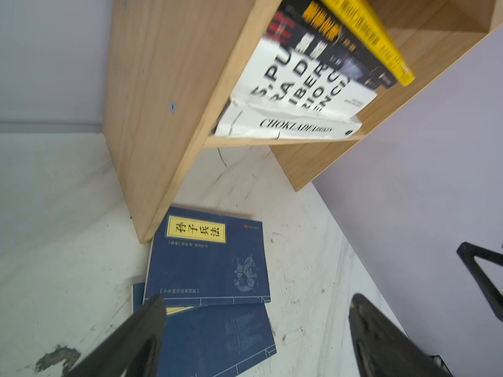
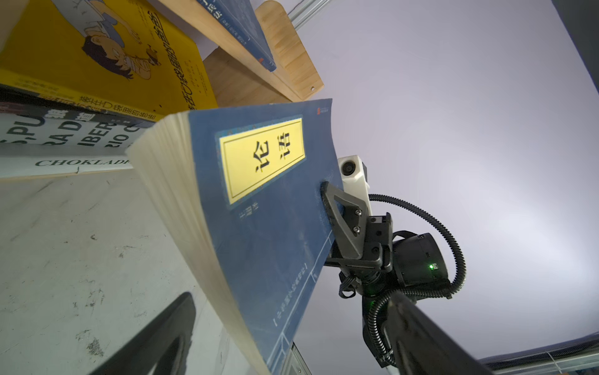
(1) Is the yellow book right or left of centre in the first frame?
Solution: right
